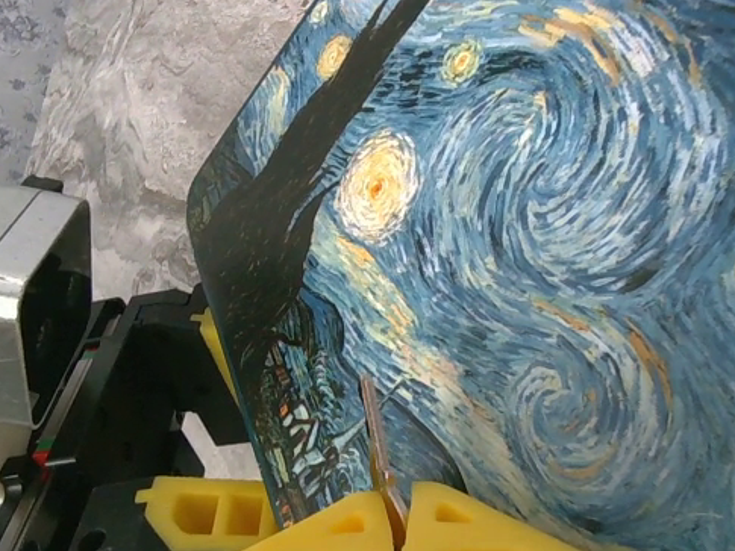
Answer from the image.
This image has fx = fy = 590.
3D dist the key seen at 375,435 to point 679,6	0.08 m.
3D dist point 493,297 to point 588,123	0.03 m.
3D dist point 375,265 to point 276,283	0.03 m.
3D dist point 319,47 to point 152,406	0.12 m.
lens-to-key seen at 375,435 distance	0.11 m.
depth to point 152,406	0.19 m.
